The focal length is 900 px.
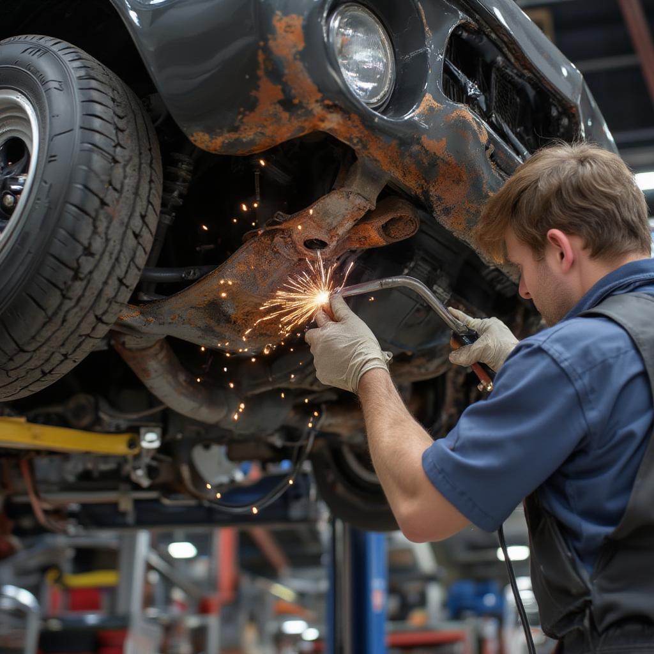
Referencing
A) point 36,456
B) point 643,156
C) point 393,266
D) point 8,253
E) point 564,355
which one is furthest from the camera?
point 643,156

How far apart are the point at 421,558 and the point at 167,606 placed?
4.33m

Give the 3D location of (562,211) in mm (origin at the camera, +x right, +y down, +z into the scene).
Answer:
(427, -208, 1635)

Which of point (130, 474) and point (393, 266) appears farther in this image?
point (130, 474)

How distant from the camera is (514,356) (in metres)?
1.50

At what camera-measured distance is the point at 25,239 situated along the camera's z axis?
6.23 ft

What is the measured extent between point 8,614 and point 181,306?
348 cm

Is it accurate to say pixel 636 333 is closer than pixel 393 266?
Yes

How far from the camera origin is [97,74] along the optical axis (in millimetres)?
2018

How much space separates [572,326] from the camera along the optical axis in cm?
147

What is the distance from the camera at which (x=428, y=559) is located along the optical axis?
1260cm

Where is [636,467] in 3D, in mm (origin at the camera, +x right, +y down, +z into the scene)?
(489, 221, 1429)

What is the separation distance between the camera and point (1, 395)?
2166 mm

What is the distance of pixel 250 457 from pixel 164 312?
1.36 m

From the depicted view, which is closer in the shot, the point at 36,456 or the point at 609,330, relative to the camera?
the point at 609,330

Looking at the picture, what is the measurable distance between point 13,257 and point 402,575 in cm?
1093

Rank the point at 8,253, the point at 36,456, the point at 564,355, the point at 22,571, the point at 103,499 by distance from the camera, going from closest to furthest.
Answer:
1. the point at 564,355
2. the point at 8,253
3. the point at 36,456
4. the point at 103,499
5. the point at 22,571

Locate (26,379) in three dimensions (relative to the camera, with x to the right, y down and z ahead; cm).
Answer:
(-70, 12, 210)

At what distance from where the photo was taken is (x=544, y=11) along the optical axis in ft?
28.9

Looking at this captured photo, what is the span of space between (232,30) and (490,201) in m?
0.64

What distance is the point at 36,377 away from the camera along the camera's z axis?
2.11m

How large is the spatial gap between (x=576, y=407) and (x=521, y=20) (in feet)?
4.72

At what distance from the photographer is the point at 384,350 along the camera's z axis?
107 inches
